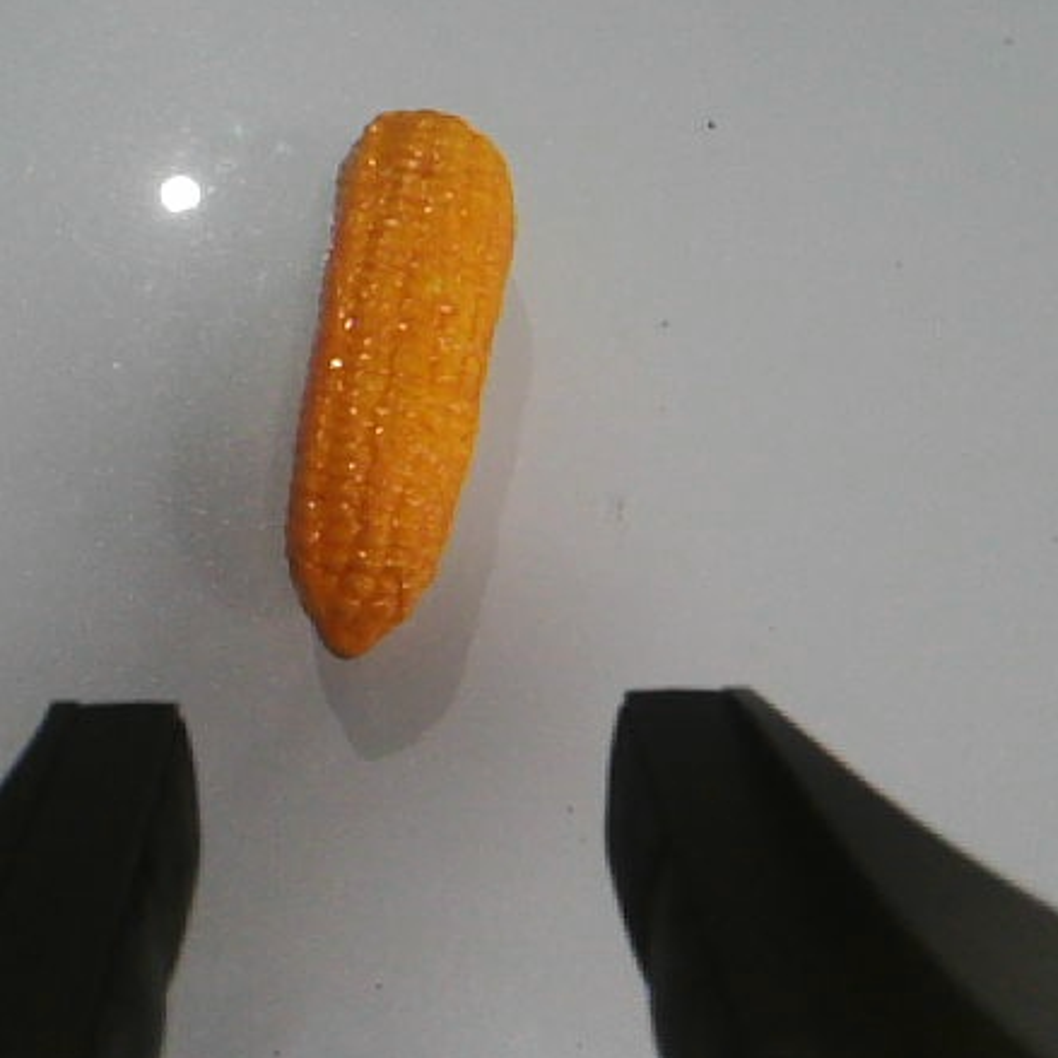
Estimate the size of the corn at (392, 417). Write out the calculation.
True size ≈ 13.2 cm
Endpoints: (355, 655), (441, 115)
Size in the image = √((441 - 355)² + (655 - 115)²) = 547 px
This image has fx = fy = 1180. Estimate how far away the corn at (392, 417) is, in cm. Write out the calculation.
Distance from the camera = focal length × true size / size in the image = 1180 × 13.2 / 547 = 28.5 cm
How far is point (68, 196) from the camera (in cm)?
32.8
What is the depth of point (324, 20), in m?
0.35
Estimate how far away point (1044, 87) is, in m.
0.34
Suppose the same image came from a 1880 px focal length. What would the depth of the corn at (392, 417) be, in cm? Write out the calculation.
Distance from the camera = focal length × true size / size in the image = 1880 × 13.2 / 547 = 45.4 cm
